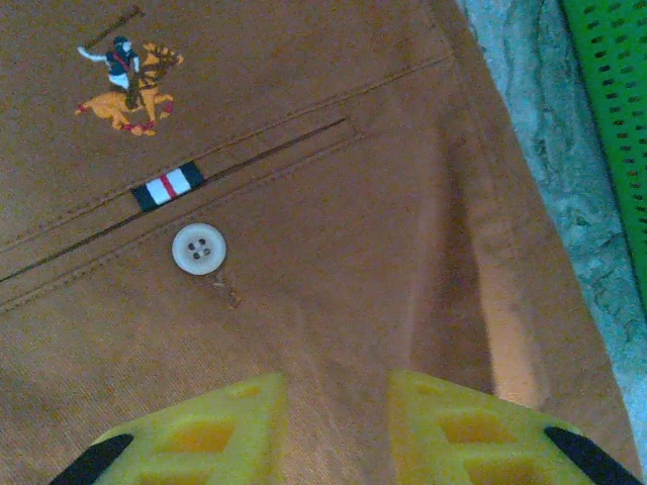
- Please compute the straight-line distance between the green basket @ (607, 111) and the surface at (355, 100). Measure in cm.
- ~14.5 centimetres.
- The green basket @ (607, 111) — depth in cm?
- ~20.9 centimetres.
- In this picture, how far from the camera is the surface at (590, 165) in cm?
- ~23.0 centimetres.
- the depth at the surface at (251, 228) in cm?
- ~14.9 centimetres.
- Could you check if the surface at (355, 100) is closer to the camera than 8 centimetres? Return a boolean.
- False
